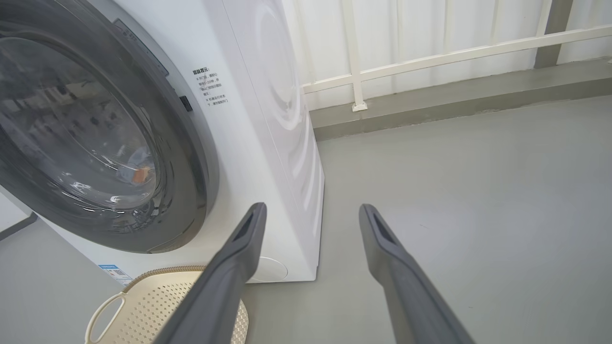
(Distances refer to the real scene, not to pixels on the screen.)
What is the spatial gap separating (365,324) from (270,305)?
20.3 centimetres

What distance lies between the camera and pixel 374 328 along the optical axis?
0.412m

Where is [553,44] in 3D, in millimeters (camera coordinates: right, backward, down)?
(1023, -912, -515)

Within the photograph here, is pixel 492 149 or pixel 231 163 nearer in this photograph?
pixel 231 163

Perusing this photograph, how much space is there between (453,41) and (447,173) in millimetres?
636

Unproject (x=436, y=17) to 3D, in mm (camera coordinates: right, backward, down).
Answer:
(522, -918, -605)

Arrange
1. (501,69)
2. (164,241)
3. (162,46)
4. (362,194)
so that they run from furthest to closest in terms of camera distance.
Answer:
(501,69), (362,194), (164,241), (162,46)

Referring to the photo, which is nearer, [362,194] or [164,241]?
[164,241]

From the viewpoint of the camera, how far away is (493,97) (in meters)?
0.896

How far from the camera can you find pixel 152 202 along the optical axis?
0.382 metres

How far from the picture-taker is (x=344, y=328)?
426mm

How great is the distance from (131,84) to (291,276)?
0.436 m

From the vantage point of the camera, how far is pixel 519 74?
976 millimetres

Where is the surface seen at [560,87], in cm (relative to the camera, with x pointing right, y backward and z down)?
(94.3, -82.3, -30.2)

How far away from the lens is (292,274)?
0.490 m

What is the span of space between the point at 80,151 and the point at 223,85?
1.188 ft

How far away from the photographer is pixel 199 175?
12.51 inches

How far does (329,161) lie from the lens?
3.027ft

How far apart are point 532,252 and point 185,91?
0.667 m

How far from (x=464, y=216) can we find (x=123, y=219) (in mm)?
723

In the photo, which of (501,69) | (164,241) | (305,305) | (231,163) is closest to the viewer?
(231,163)

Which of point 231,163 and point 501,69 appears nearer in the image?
point 231,163

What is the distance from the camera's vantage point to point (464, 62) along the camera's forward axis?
1031mm
